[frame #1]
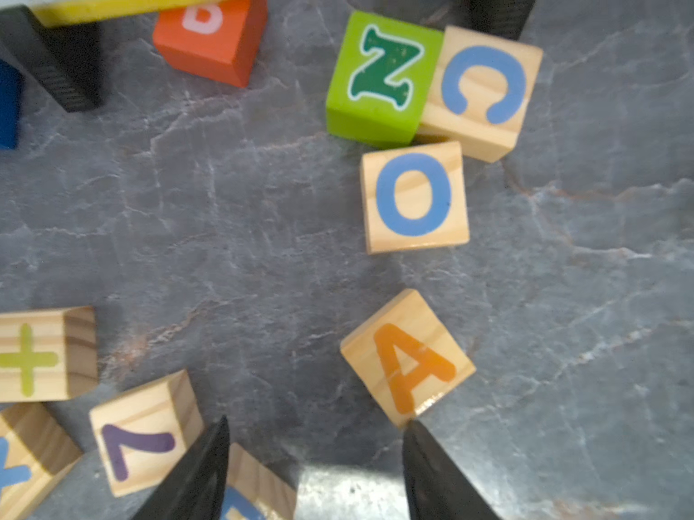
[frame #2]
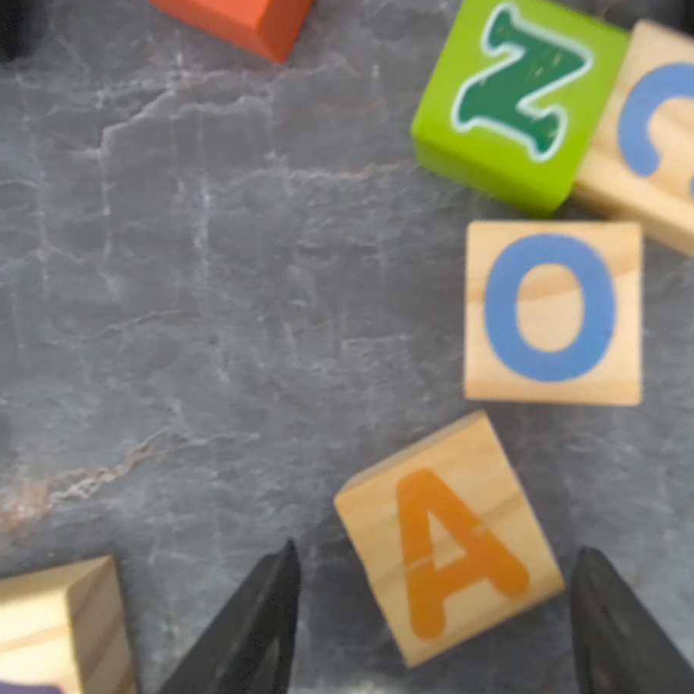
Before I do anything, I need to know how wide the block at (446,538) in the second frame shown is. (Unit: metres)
0.031

